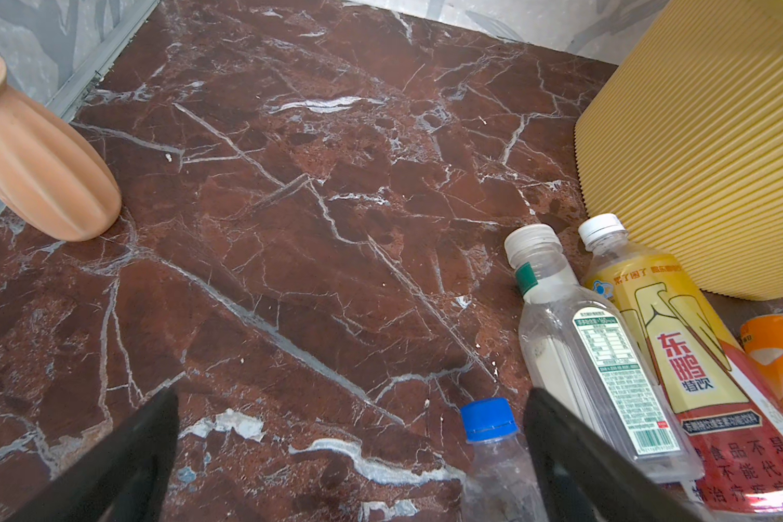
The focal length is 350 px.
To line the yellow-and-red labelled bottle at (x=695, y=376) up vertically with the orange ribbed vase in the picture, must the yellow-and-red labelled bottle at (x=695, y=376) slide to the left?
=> yes
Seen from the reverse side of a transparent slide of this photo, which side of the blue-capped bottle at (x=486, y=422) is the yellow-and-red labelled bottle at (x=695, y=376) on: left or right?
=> left
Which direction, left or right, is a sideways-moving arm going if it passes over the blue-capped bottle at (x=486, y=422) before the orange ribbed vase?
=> left
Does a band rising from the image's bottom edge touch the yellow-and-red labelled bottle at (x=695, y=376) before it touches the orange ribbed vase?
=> yes
